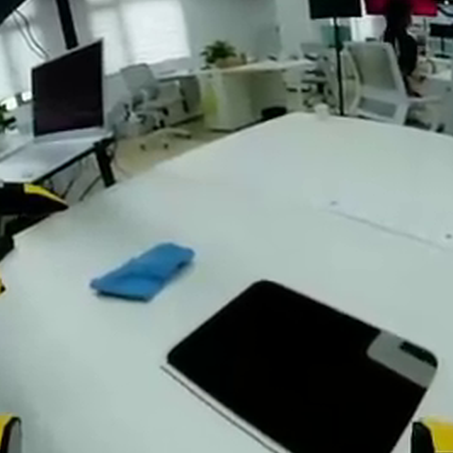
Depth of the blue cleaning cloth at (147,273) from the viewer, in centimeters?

Approx. 45.9 centimeters.

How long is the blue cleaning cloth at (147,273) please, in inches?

Approx. 4.9 inches.

